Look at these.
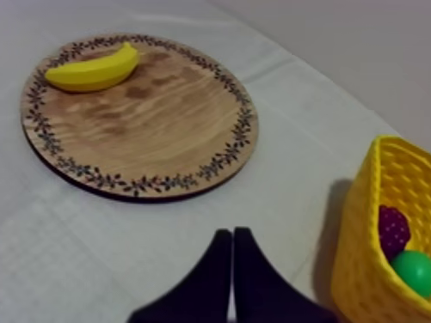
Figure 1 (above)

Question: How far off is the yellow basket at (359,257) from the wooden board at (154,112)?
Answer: 28.8 cm

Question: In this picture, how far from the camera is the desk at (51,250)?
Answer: 26.2 cm

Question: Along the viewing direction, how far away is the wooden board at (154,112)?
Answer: 40.9 cm

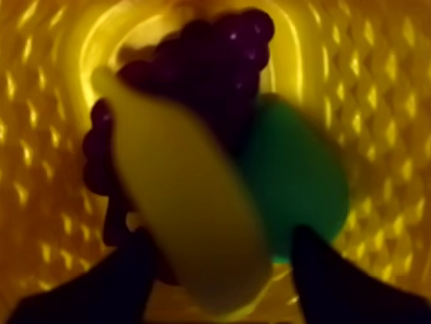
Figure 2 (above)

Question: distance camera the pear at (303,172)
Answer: 14.5 cm

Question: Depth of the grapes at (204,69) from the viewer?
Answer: 13.1 cm

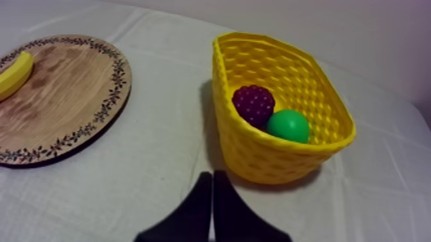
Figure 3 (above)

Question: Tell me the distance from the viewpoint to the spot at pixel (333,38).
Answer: 60.1 cm

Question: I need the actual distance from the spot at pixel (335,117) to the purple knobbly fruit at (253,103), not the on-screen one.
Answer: 12.4 cm

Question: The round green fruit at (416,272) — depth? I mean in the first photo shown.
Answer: 31.2 cm

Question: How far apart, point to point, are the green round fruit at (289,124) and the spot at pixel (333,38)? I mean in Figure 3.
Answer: 39.8 cm

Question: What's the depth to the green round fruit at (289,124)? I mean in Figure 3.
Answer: 34.8 cm

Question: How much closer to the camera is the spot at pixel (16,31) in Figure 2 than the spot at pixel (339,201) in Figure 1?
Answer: 30.7 cm

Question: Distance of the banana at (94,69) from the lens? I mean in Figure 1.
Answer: 38.1 cm

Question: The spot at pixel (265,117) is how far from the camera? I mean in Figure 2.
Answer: 15.5 cm

